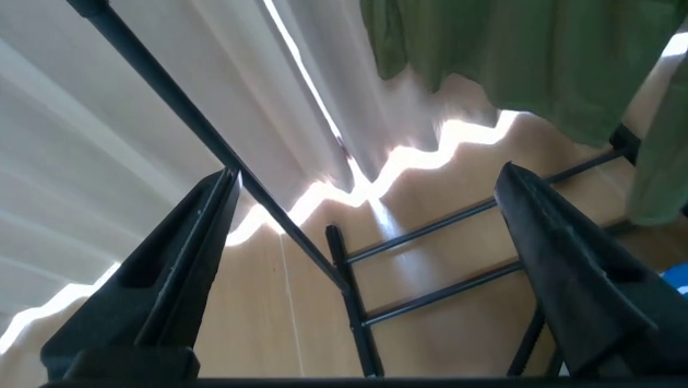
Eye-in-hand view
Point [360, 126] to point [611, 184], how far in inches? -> approx. 21.3 in
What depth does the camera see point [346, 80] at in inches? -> approx. 26.6 in
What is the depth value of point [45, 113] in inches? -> approx. 23.2 in
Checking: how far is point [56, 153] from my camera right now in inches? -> approx. 26.2 in
